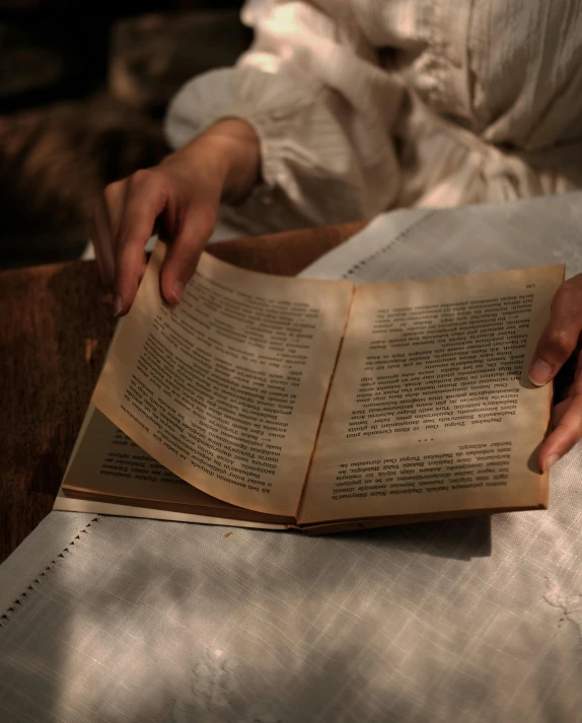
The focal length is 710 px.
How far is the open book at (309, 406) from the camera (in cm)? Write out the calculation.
Edge pixels: (98, 380), (552, 403)
Real span ≈ 28.5 cm
Span in the image = √((552 - 98)² + (403 - 380)²) = 455 px
Depth = focal length · real span / span in the image = 710 · 28.5 / 455 = 44.5 cm
